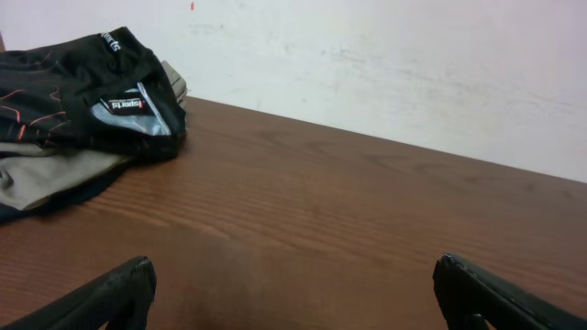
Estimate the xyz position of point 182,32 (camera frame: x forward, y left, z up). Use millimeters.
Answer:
(537, 207, 241)

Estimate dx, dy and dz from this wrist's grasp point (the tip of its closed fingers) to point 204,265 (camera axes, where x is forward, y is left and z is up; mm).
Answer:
(187, 87, -61)

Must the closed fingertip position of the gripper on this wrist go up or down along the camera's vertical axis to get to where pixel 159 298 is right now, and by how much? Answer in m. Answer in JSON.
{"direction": "down", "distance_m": 0.077}

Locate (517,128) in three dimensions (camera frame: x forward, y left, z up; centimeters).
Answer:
(60.7, -45.6, 7.6)

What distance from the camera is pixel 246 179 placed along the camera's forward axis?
0.411 meters

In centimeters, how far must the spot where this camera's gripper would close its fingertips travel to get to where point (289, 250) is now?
23.3

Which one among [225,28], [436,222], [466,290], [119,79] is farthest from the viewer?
[225,28]

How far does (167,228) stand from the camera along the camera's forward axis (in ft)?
1.016

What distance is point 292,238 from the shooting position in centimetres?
33.7

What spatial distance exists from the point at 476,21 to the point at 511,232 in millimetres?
358

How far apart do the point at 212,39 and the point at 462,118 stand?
1.675 ft

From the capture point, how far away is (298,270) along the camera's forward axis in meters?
0.301

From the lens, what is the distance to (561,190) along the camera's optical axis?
0.615 meters

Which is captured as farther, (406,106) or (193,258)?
(406,106)

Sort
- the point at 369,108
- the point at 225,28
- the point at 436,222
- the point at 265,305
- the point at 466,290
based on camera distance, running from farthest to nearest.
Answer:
the point at 369,108 → the point at 225,28 → the point at 436,222 → the point at 265,305 → the point at 466,290

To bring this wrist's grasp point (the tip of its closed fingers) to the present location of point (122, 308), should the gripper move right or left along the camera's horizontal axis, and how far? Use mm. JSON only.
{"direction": "left", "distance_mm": 45}

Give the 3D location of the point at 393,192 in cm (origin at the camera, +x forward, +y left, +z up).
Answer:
(46.2, -15.0, -4.1)

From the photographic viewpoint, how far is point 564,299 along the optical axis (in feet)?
1.146

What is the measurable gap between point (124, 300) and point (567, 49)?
74.0 centimetres

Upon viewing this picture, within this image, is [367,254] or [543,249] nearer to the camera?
[367,254]

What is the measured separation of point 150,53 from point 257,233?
0.266 m

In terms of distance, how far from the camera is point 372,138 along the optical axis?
0.619m

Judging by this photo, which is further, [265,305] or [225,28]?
[225,28]

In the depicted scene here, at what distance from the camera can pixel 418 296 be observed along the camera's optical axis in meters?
0.307

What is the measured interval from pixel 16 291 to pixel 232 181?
9.02 inches

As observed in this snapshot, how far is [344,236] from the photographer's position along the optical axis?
0.357 meters

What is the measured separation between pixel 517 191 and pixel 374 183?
1.028 ft
